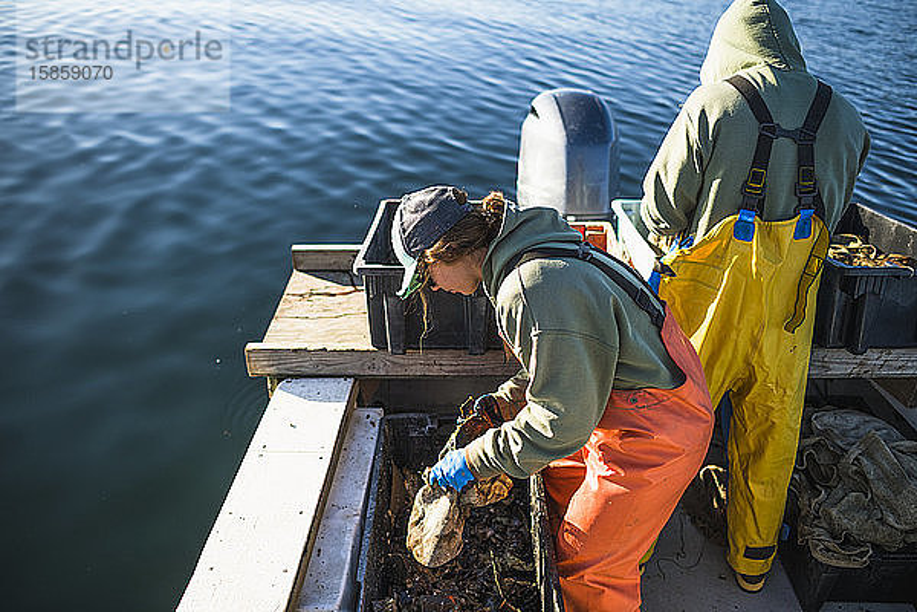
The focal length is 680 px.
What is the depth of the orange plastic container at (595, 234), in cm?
389.6
